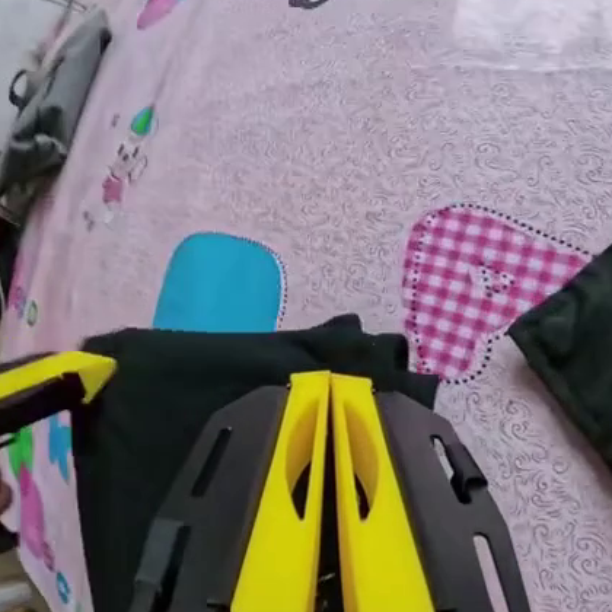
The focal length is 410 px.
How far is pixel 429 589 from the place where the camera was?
55 millimetres

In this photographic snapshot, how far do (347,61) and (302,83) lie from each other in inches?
1.22

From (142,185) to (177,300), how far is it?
12.7 cm

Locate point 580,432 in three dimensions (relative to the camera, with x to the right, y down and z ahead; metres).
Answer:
(0.091, 0.038, 0.111)

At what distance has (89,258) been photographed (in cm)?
36.6

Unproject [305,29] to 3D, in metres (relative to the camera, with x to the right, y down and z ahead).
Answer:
(-0.003, -0.184, 0.242)

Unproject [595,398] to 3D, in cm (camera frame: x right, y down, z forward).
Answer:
(8.9, 2.5, 10.3)

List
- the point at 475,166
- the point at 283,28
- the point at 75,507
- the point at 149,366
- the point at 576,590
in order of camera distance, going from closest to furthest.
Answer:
the point at 576,590 < the point at 475,166 < the point at 149,366 < the point at 283,28 < the point at 75,507

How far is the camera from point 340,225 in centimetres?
19.2

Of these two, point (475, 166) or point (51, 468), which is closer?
point (475, 166)

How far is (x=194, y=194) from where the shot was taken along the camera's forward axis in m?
0.271

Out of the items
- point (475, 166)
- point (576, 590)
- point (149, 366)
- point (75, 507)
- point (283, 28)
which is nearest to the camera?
point (576, 590)

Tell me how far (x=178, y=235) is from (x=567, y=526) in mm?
271

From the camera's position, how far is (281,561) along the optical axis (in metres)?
0.060

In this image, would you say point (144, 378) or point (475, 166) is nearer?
point (475, 166)

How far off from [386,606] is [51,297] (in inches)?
19.17

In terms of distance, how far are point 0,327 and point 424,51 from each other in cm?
69.5

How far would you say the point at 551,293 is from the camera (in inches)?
5.06

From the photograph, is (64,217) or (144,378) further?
(64,217)

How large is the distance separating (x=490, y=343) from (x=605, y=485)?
0.065 metres

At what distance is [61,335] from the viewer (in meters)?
0.385

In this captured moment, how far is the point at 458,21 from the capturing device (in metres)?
0.175

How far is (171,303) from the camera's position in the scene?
0.864 ft
